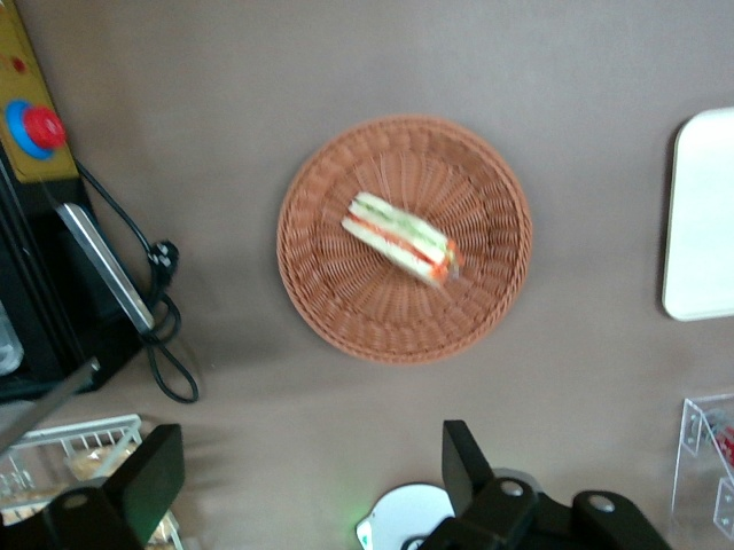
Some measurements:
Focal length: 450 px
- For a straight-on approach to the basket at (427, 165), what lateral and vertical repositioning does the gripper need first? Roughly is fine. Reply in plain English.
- Shift 3 inches right and 5 inches up.
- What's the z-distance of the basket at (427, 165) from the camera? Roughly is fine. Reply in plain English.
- It's 21 inches away.
